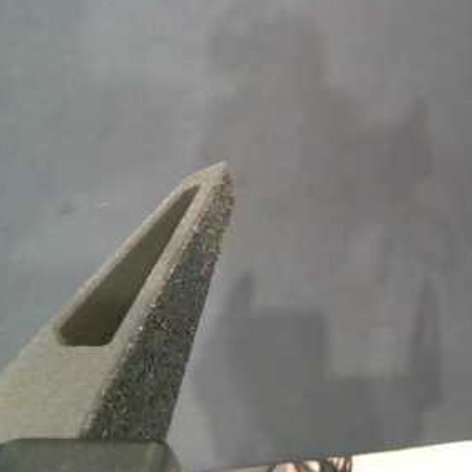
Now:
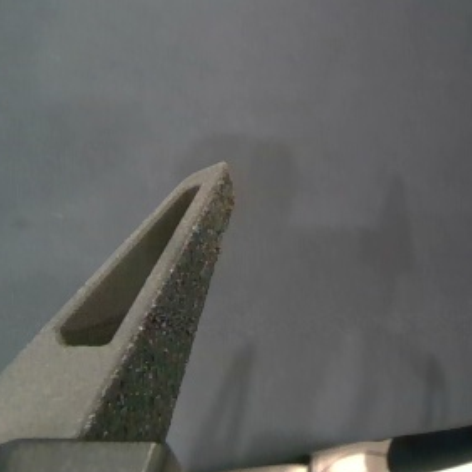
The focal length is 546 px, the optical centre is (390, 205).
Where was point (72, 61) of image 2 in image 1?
[122, 32]
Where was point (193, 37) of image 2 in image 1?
[249, 15]
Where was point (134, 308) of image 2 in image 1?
on the gripper
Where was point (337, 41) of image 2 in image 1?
[401, 31]
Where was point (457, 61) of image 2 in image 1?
out of view
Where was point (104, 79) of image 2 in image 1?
[154, 56]
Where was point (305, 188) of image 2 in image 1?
[350, 196]
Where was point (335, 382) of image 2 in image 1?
[358, 396]
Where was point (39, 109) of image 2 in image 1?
[86, 85]
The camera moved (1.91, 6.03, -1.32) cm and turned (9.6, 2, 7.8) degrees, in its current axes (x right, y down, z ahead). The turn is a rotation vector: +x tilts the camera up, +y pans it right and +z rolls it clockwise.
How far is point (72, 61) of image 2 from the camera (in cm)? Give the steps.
Match in image 1: (122, 32)
Lens distortion: small
Without the rotation = (122, 32) rotated by (-9.6, -2, -7.8) degrees = (92, 164)
Disparity in y = 164 - 61 = 103 px
Pixels from centre = 164 - 205 = -41 px
Depth = (focal length * move down - pixels from centre * move ahead) / disparity = (546 * 6.03 - (-41) * (-1.32)) / 103 = (3292.38 - 54.12) / 103 = 3238.26 / 103 = 31.4 cm
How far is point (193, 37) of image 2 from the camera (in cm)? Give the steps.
Match in image 1: (249, 15)
Lens distortion: small
Without the rotation = (249, 15) rotated by (-9.6, -2, -7.8) degrees = (217, 132)
Disparity in y = 132 - 37 = 95 px
Pixels from centre = 132 - 205 = -73 px
Depth = (focal length * move down - pixels from centre * move ahead) / disparity = (546 * 6.03 - (-73) * (-1.32)) / 95 = (3292.38 - 96.36) / 95 = 3196.02 / 95 = 33.6 cm
